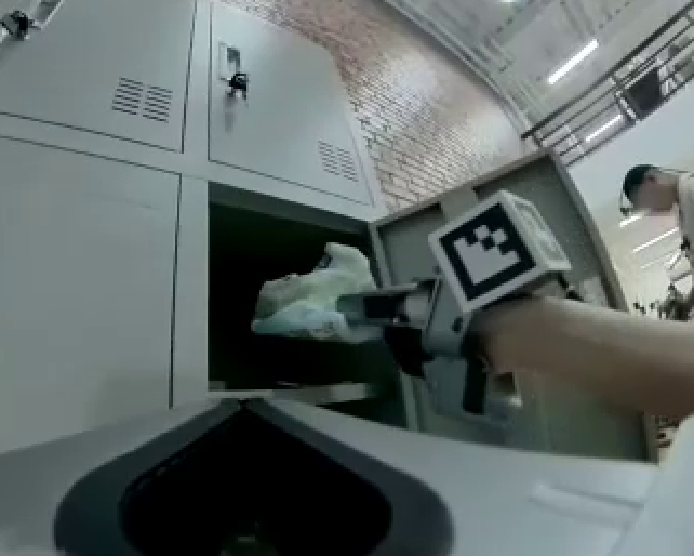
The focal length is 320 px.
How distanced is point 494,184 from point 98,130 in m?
0.462

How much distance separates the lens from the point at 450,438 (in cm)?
37.8

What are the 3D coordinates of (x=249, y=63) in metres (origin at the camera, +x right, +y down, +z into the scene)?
(-0.134, -0.341, 0.436)

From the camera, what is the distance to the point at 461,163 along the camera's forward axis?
2.041m

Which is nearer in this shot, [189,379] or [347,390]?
[189,379]

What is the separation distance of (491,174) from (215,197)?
0.339 meters

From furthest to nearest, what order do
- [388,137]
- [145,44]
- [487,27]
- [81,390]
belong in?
1. [487,27]
2. [388,137]
3. [145,44]
4. [81,390]

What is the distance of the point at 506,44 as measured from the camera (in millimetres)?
4247

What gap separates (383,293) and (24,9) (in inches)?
22.07

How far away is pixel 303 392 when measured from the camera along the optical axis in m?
0.353

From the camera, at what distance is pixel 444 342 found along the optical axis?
0.827 feet

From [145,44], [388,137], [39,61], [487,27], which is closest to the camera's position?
[39,61]

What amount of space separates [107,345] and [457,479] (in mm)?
233

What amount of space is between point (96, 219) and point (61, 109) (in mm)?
139

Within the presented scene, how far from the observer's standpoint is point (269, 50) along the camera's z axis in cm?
48.7

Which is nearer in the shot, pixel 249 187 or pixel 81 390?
pixel 81 390

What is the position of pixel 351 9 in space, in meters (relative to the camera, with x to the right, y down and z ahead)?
(0.191, -2.102, 2.179)

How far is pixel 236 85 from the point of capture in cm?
36.6

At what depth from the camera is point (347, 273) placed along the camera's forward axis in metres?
0.359

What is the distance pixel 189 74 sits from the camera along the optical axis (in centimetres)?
34.2

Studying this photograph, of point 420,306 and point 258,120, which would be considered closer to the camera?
point 420,306

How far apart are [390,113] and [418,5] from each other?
3.296m

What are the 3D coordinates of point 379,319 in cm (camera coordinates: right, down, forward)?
(2.9, 3.6, 30.4)
